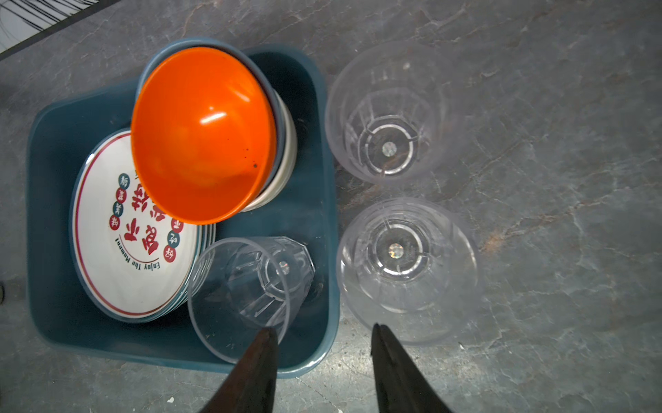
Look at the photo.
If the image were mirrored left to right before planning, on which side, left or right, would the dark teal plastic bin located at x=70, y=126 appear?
right
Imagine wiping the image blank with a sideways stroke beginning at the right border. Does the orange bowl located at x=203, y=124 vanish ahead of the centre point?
no
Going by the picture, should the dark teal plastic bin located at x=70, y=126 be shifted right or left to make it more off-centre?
left
